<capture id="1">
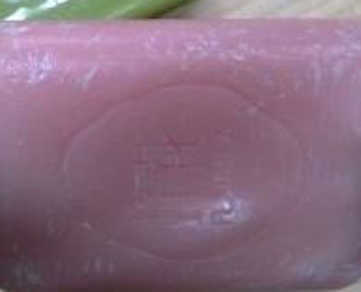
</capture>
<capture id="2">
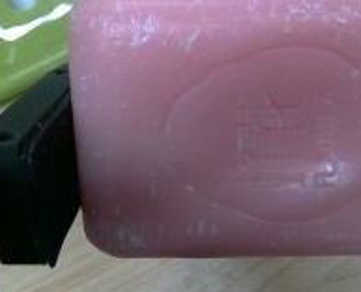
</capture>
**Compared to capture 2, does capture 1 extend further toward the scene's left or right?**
right

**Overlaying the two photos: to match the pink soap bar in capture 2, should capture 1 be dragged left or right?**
right

